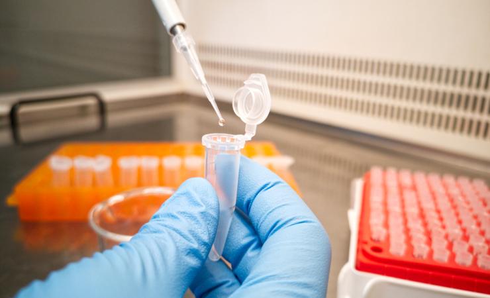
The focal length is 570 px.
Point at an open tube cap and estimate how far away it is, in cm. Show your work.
Location: (252, 102)
Edges: (247, 140), (257, 73)
Apparent span = √((257 - 247)² + (140 - 73)²) = 68 px
Actual span ≈ 2.1 cm
Distance = focal length × actual span / apparent span = 570 × 2.1 / 68 = 17.6 cm
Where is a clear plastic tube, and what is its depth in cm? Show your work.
Location: (222, 180)
Edges: (217, 259), (224, 134)
Apparent span = √((224 - 217)² + (259 - 134)²) = 125 px
Actual span ≈ 4.0 cm
Distance = focal length × actual span / apparent span = 570 × 4.0 / 125 = 18.2 cm
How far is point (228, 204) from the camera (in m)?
0.19
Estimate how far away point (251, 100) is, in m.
0.18
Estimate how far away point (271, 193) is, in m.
0.19
